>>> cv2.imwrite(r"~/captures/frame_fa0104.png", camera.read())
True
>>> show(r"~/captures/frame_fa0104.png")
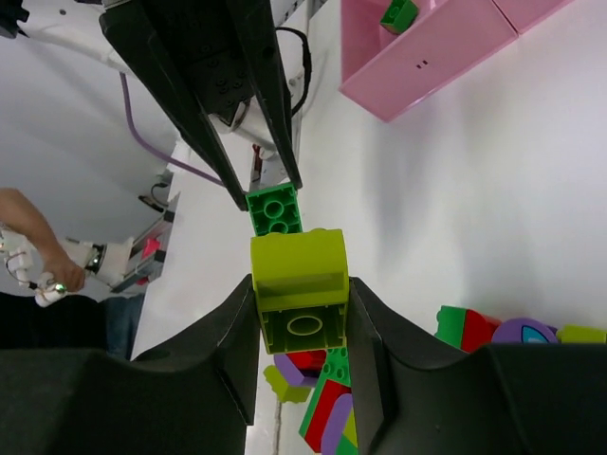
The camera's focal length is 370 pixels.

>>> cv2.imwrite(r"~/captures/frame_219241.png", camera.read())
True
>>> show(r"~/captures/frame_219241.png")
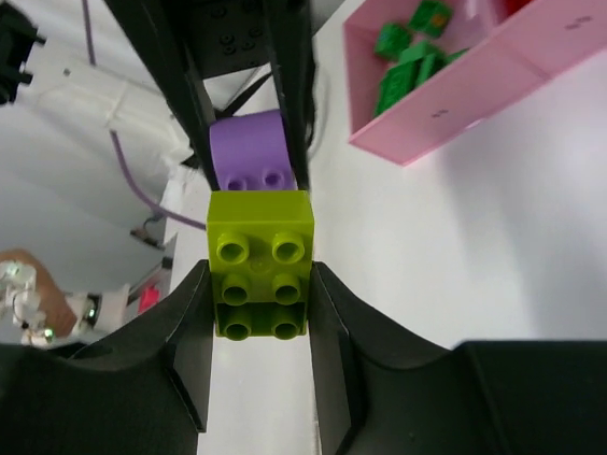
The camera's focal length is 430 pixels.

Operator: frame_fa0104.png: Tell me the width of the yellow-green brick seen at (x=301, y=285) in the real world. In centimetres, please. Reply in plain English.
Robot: Just about 3.1 centimeters.
